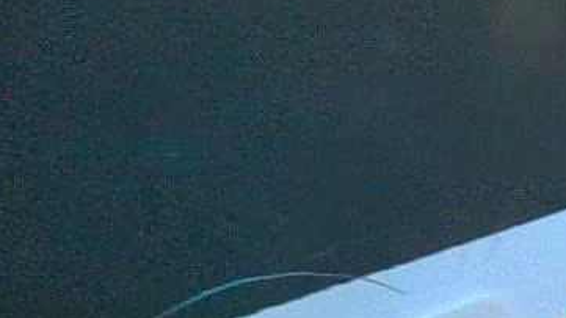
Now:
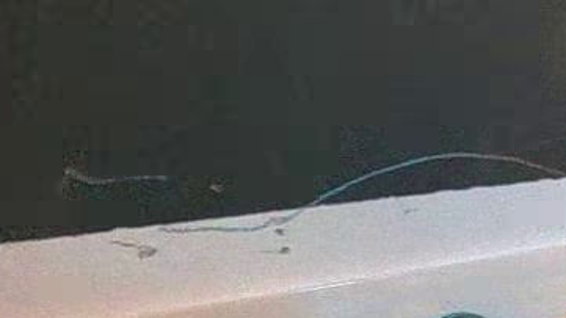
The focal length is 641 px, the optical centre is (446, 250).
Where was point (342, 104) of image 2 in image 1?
[108, 255]
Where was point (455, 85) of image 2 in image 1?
[229, 211]
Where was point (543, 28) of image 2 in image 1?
[313, 136]
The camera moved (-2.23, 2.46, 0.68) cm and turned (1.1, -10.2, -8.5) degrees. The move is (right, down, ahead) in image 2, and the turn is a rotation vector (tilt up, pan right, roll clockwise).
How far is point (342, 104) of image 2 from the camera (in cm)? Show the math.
In image 1: (108, 255)
Lens distortion: small
Without the rotation = (108, 255) rotated by (-1.1, 10.2, 8.5) degrees = (244, 228)
Parallax in y = 228 − 104 = 124 px
Pixels from centre = 228 − 250 = -22 px
Depth = (focal length × move down − pixels from centre × move ahead) ÷ parallax = (641 × 2.46 − (-22) × 0.68) ÷ 124 = (1576.86 − (-14.96)) ÷ 124 = 1591.82 ÷ 124 = 12.8 cm
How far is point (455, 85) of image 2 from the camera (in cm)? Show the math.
In image 1: (229, 211)
Lens distortion: small
Without the rotation = (229, 211) rotated by (-1.1, 10.2, 8.5) degrees = (357, 203)
Parallax in y = 203 − 85 = 118 px
Pixels from centre = 203 − 250 = -47 px
Depth = (focal length × move down − pixels from centre × move ahead) ÷ parallax = (641 × 2.46 − (-47) × 0.68) ÷ 118 = (1576.86 − (-31.96)) ÷ 118 = 1608.82 ÷ 118 = 13.6 cm
